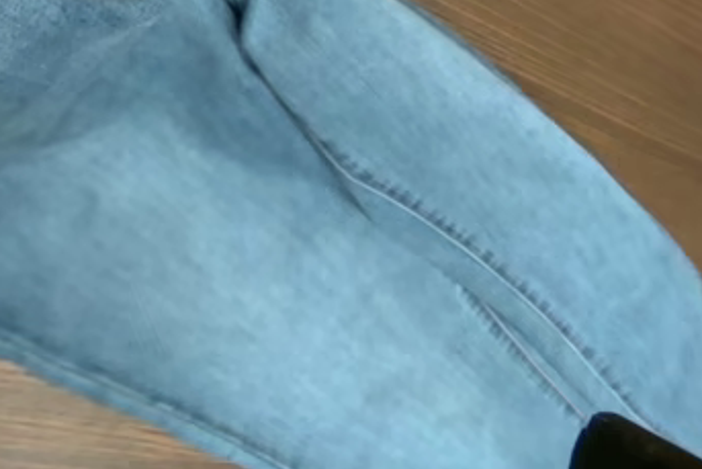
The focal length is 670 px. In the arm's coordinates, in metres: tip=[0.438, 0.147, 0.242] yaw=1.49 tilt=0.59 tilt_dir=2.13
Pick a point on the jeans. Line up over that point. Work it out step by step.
Jeans: at (222, 179)
Spot straight below the gripper: (11, 215)
Error right in the picture ≈ 0.108 m
Error up in the picture ≈ 0.014 m
Picture right, in the arm's axes = (cos(yaw), sin(yaw)) = (cos(1.49), sin(1.49)) = (0.081, 0.997)
Picture up, in the arm's axes = (-sin(yaw), cos(yaw)) = (-0.997, 0.081)
Move = error right × picture right + error up × picture up = 0.108 × (0.081, 0.997) + 0.014 × (-0.997, 0.081) = (-0.005, 0.109) m
New position = tip + move = (0.438, 0.147) + (-0.005, 0.109) = (0.433, 0.256) m
Distance to move = √((-0.005)² + 0.109²) = 0.109 m
Lined up before the move (within 0.02 m)? 0.109 ≥ 0.02, so no
